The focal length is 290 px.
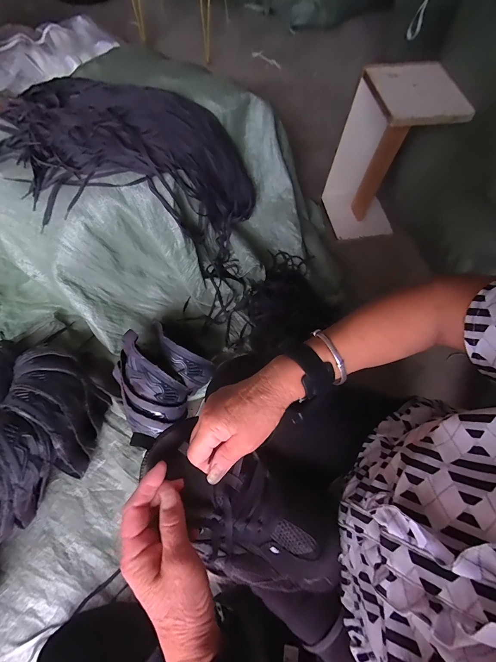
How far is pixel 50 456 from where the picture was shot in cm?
60.7

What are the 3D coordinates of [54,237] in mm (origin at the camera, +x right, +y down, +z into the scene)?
(-440, -212, 668)

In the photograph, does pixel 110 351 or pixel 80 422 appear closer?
pixel 80 422

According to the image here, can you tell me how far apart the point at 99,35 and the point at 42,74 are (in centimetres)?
27.0

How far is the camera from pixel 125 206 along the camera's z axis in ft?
2.164

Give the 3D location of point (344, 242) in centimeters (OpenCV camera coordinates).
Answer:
(34.5, -31.6, 105.5)

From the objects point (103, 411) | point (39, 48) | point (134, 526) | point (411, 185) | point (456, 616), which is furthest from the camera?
point (39, 48)

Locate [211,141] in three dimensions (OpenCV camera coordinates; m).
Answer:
(-0.086, -0.451, 0.700)

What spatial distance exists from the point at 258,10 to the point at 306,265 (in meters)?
1.768

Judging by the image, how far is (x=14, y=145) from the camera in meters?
0.666

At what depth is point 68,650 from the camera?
0.480 meters

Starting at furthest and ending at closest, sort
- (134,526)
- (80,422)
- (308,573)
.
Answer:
(80,422) > (308,573) > (134,526)

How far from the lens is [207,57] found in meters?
1.401

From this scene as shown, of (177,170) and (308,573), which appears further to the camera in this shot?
(177,170)

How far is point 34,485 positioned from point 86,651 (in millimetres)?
296

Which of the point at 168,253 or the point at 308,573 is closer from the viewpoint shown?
the point at 308,573

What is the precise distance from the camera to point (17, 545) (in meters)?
0.634

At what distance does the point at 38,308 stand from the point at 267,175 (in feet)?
2.608

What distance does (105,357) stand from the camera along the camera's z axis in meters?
0.796

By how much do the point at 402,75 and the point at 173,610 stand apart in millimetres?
1122

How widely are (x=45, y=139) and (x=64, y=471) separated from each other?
75.7 cm

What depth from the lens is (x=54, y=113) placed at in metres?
0.682

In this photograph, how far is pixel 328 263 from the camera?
95.3 cm
